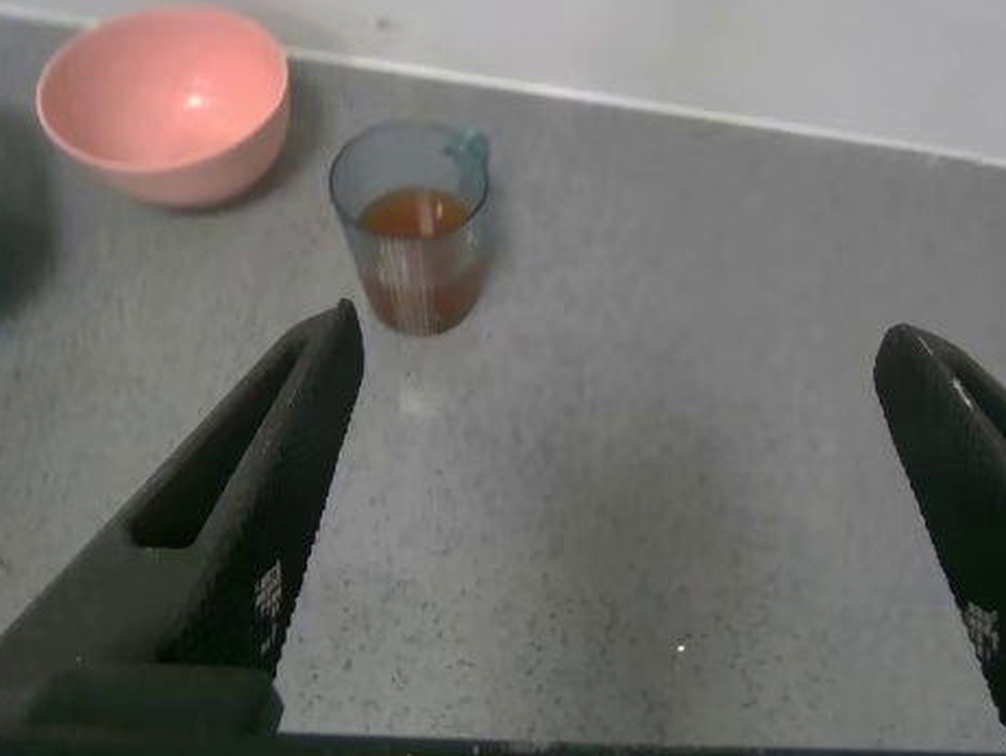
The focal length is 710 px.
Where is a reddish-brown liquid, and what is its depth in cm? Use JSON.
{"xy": [425, 273], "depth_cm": 39.5}
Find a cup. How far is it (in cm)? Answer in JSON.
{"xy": [406, 181], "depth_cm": 41.7}
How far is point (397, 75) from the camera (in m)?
0.57
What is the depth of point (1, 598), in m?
0.36
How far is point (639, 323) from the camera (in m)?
0.48
